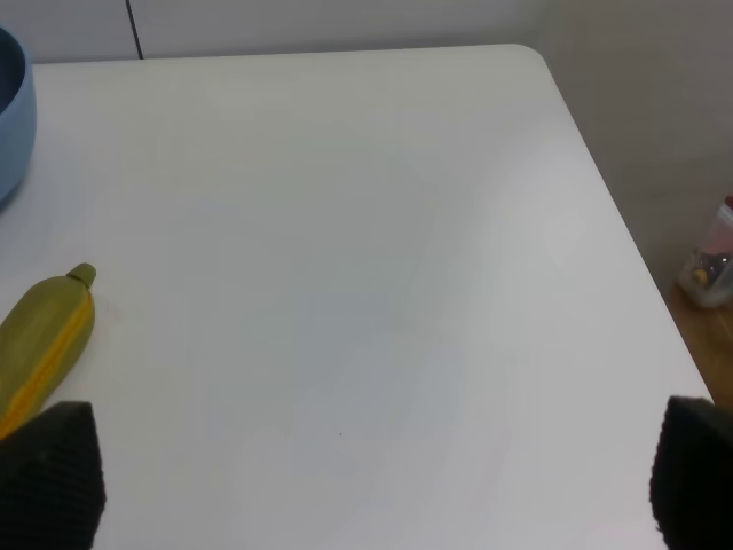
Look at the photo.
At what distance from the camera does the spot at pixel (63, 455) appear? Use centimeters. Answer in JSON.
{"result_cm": 10.4}
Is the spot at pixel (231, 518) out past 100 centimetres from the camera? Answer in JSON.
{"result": false}
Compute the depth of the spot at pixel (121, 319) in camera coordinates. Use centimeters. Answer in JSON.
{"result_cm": 47.7}
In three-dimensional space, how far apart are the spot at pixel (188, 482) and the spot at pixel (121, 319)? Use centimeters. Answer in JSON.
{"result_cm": 13.2}
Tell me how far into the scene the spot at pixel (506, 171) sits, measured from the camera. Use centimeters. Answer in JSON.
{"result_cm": 59.3}
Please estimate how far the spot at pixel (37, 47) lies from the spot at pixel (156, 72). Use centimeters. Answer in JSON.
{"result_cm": 10.9}
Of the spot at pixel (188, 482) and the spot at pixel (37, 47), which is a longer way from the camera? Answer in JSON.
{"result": "spot at pixel (37, 47)"}
